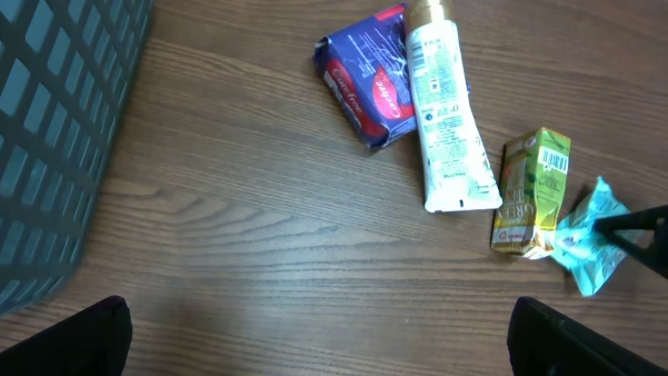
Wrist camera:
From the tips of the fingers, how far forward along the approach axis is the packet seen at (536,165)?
The axial distance from the jaws to the packet seen at (536,165) is 27.8 centimeters.

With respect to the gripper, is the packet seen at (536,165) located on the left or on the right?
The lateral correction needed for the packet seen at (536,165) is to the right.

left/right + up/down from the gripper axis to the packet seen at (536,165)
In the gripper's own frame, pointing the fingers straight at the packet seen at (536,165) calls for a shift of 23.3 centimeters to the right and 7.0 centimeters down.

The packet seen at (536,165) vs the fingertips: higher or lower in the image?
The packet seen at (536,165) is higher in the image.

